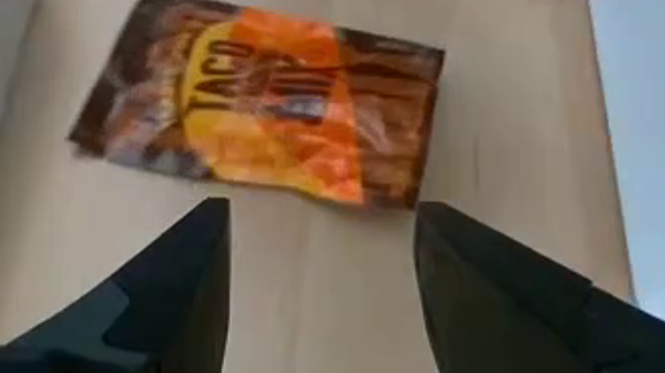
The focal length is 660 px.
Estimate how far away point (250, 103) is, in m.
0.237
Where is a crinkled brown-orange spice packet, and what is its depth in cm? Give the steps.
Location: (244, 93)
Opposite edges: (104, 69), (428, 134)
Apparent size = √((428 − 104)² + (134 − 69)²) = 330 px
True size ≈ 12.3 cm
Distance = focal length × true size ÷ apparent size = 660 × 12.3 ÷ 330 = 24.6 cm
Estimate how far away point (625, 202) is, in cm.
22.3
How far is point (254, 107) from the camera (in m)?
0.237
